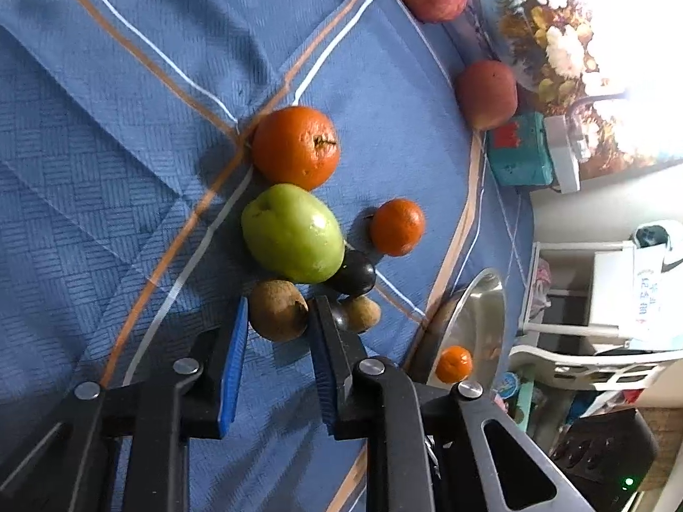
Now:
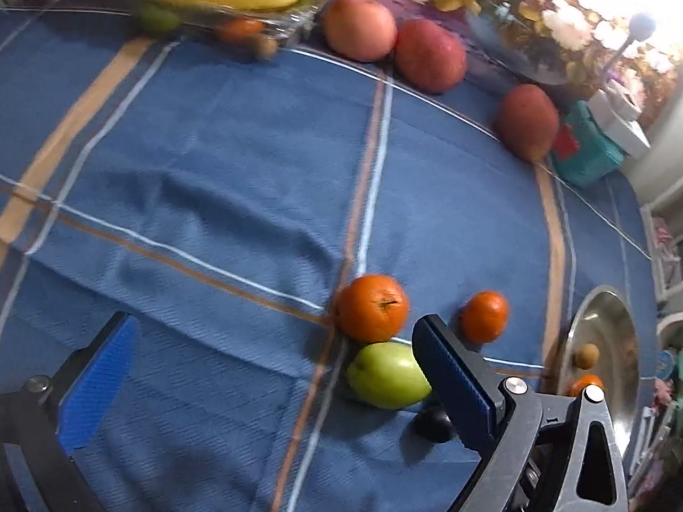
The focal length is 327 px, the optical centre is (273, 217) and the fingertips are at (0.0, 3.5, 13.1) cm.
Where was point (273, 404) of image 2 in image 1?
[137, 222]
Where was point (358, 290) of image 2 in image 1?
[291, 116]
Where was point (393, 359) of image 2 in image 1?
[311, 209]
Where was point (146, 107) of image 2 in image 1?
out of view
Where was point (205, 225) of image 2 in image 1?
out of view
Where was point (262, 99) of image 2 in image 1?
out of view
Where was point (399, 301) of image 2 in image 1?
[334, 148]
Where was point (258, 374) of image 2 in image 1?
[132, 173]
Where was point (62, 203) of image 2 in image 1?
out of view
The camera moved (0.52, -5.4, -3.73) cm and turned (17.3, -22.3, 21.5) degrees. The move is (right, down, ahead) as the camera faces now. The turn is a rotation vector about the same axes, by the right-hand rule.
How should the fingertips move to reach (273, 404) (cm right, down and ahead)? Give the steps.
Same point in image 1: (137, 222)
Lens distortion: too large to triangulate
Depth ≈ 15.8 cm
Right of the camera ≈ 0.0 cm
Down from the camera ≈ 10.2 cm
From the fingertips = (right, down, depth) - fingertips = (0.0, 10.2, 15.8) - (0.0, 3.5, 13.1) = (0.0, 6.7, 2.7) cm
Between the fingers? no
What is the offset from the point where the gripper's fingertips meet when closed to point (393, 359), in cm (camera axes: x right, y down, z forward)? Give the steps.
Same point in image 1: (311, 209)
Lens distortion: too large to triangulate
Depth ≈ 14.9 cm
Right of the camera ≈ 6.2 cm
Down from the camera ≈ 7.3 cm
From the fingertips = (right, down, depth) - fingertips = (6.2, 7.3, 14.9) - (0.0, 3.5, 13.1) = (6.2, 3.8, 1.8) cm
Between the fingers? no
